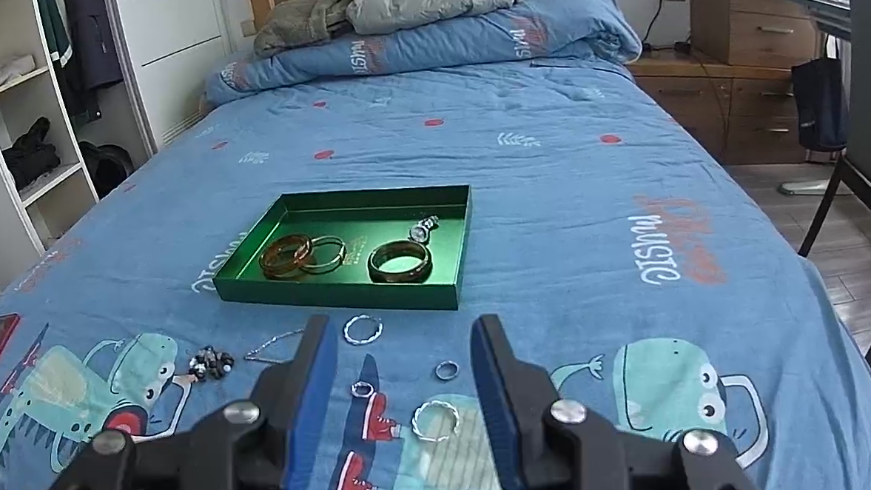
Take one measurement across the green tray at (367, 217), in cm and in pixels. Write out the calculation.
Physical size ~ 30.4 cm
Opposite edges: (237, 247), (464, 247)
Apparent size = 464 - 237 = 227 px
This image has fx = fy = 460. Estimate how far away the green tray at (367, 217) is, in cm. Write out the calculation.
Depth = focal length * physical size / apparent size = 460 * 30.4 / 227 = 61.6 cm
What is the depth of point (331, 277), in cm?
54.5
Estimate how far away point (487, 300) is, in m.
0.47
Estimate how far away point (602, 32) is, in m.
1.32
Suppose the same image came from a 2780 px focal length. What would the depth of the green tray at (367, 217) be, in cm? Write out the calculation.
Depth = focal length * physical size / apparent size = 2780 * 30.4 / 227 = 372.3 cm
